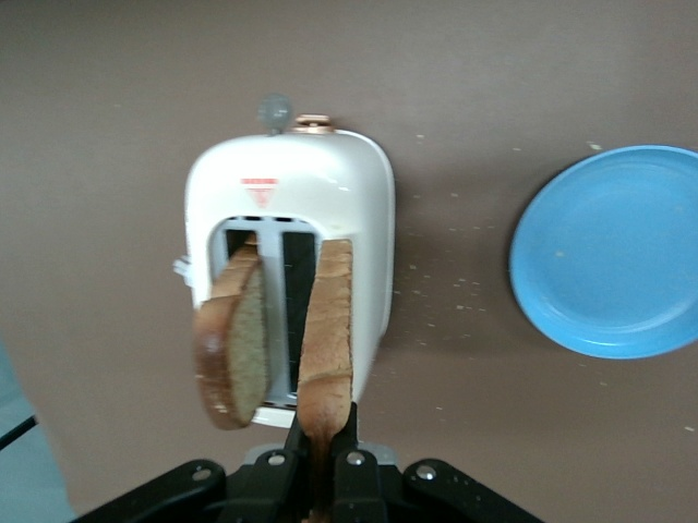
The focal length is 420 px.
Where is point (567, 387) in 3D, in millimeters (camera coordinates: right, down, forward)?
(229, 129, 447)

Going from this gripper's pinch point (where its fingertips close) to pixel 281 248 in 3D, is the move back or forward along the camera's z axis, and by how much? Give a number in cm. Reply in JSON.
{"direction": "forward", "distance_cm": 12.9}

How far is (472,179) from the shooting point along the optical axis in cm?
40.1

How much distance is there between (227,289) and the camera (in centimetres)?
25.9

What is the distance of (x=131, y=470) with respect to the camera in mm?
612

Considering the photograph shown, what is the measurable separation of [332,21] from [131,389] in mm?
512

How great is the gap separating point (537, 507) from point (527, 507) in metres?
0.011

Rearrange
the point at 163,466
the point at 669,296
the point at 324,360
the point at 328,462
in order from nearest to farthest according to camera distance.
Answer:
1. the point at 328,462
2. the point at 324,360
3. the point at 669,296
4. the point at 163,466

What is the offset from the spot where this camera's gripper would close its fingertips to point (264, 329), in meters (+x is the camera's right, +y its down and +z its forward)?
(-0.054, -0.016, 0.143)

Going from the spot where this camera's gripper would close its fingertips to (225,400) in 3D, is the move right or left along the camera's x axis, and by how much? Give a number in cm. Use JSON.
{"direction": "left", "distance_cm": 6.6}

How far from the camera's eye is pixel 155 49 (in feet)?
1.372

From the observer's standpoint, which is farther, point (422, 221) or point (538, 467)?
point (538, 467)

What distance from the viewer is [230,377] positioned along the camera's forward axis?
25.0 cm

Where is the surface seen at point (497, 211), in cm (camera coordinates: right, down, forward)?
(14.0, -5.2, 40.6)

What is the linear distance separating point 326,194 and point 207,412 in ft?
0.499

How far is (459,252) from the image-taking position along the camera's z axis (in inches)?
16.73

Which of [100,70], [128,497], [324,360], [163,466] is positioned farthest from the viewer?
[163,466]

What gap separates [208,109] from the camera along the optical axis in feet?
1.400

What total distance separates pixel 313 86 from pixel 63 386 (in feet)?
1.748

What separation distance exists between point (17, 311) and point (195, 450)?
0.991 feet

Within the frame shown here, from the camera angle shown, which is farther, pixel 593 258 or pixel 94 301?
pixel 94 301

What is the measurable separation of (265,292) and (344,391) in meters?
0.172

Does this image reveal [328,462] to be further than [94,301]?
No

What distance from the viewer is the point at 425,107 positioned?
390mm

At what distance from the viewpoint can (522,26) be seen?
35.6cm

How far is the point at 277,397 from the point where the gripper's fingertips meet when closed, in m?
0.174

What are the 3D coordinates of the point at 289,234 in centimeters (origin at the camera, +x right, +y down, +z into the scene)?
(-4.4, -2.2, 29.2)
